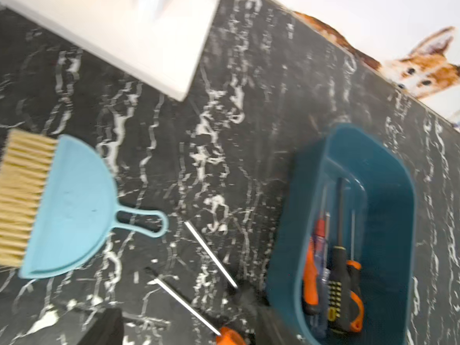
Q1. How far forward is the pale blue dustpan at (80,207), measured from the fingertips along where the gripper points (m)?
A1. 0.142 metres

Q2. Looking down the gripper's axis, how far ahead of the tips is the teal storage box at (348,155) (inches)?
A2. 10.7 inches

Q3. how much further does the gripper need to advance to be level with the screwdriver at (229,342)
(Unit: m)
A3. 0.099 metres

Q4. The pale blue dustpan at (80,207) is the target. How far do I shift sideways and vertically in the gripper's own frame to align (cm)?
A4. 10.4 centimetres left, 4.6 centimetres down

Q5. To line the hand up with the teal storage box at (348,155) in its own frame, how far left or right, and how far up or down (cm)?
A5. 21.8 centimetres right, 5.2 centimetres down

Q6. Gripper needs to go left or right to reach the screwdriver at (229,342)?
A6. right

